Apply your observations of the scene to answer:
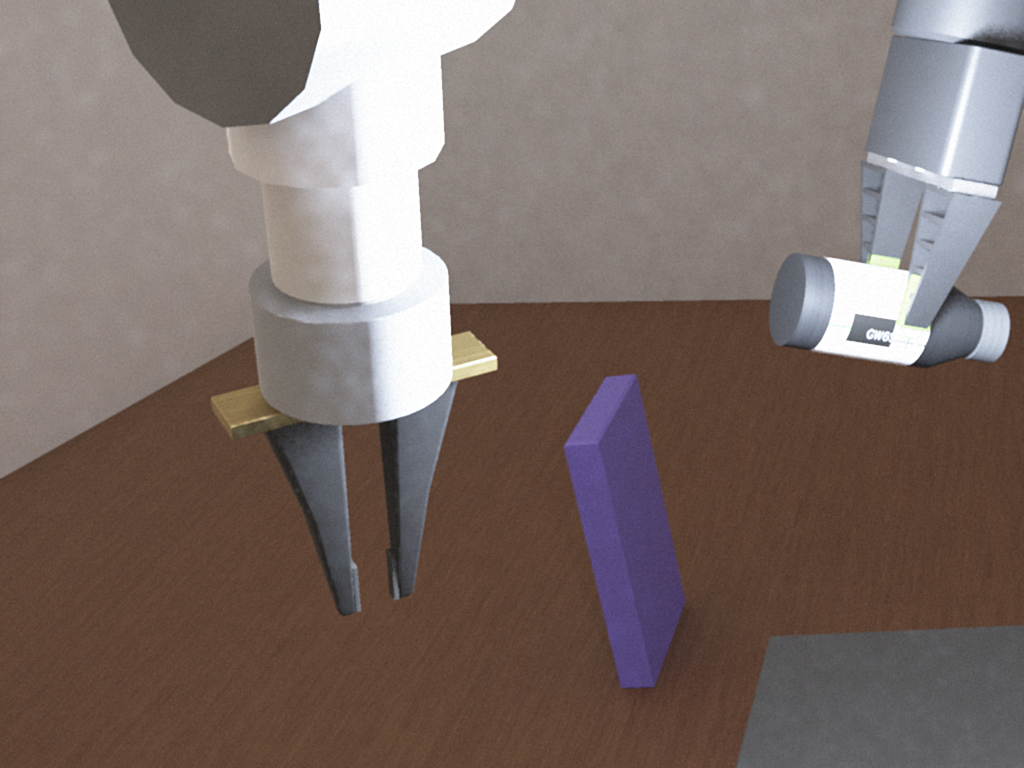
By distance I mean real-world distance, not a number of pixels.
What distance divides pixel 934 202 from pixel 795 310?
8.0 cm

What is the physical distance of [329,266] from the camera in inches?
20.32

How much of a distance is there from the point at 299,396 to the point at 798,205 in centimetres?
318.2

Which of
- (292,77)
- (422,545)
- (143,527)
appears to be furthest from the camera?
(143,527)

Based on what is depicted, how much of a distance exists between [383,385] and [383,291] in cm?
3.3

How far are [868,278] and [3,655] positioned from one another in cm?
247.1

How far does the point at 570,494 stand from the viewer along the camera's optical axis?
9.690 feet

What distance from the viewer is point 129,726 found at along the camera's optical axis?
250.5 centimetres

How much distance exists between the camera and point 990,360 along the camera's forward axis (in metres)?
0.757

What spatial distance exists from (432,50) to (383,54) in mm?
32

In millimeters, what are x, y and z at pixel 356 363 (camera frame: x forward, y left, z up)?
(525, 53, 7)

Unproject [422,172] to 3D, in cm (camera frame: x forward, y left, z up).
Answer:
(420.6, 24.4, 57.7)

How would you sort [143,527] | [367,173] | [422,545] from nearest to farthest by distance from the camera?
[367,173] < [422,545] < [143,527]

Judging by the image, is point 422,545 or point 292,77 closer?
point 292,77

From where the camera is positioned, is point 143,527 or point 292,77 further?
point 143,527

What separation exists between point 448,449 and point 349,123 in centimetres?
284.3

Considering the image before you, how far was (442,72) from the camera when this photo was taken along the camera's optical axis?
402.8 centimetres

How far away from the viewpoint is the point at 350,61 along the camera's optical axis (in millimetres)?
457

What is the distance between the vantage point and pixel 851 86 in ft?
11.174

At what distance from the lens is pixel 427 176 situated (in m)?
4.202

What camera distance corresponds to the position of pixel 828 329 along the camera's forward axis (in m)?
0.726

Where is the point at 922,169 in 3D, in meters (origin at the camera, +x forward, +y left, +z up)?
(0.714, -0.190, 0.099)

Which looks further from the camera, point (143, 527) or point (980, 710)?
point (143, 527)
